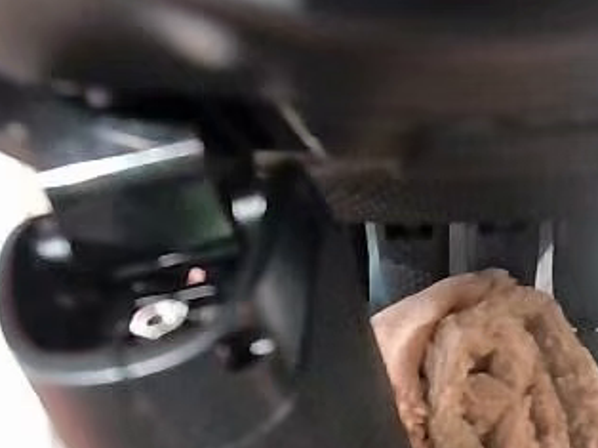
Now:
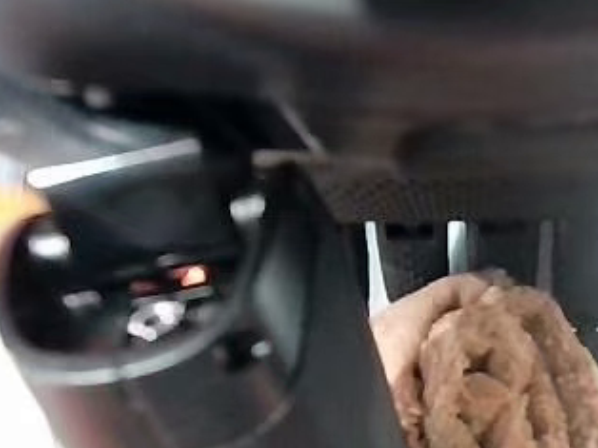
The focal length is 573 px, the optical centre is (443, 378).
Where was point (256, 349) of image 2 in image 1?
on the gripper
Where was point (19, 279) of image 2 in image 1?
on the gripper
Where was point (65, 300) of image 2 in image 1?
on the gripper
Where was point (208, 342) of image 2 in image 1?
on the gripper
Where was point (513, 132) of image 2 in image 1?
on the gripper
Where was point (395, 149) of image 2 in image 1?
on the gripper
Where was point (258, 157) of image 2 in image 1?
on the gripper
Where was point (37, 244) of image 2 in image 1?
on the gripper
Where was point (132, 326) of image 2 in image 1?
on the gripper
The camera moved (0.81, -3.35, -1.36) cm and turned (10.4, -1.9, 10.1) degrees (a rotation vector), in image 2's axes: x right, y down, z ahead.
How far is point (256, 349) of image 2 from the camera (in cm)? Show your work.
In image 1: it moves with the camera, so can't triangulate
Depth ≈ 5.9 cm
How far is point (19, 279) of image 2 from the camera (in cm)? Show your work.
In image 1: it moves with the camera, so can't triangulate
Depth ≈ 6.2 cm
